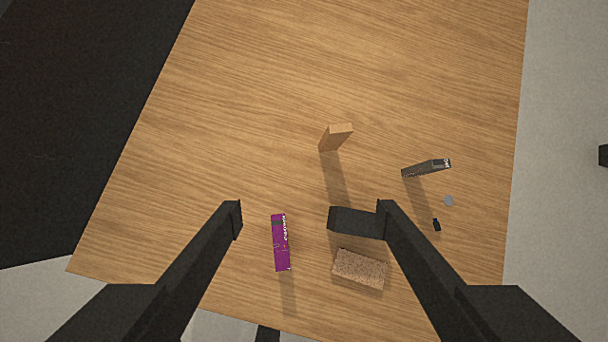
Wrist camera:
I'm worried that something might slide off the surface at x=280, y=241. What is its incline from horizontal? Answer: 0°
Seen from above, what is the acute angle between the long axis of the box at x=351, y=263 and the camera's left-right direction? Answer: 19°
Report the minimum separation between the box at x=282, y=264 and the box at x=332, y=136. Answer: 5.3in
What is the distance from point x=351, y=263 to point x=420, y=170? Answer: 7.9in
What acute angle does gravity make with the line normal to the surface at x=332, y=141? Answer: 90°
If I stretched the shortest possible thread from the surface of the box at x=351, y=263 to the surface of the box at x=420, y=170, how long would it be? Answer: 6.5in
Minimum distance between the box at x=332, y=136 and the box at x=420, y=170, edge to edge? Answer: 5.3in
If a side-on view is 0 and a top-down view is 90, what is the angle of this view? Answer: 79°
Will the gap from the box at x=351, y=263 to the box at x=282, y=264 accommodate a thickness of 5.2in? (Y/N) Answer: N
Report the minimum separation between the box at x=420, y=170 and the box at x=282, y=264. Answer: 9.5in
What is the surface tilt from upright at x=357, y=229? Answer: 90°
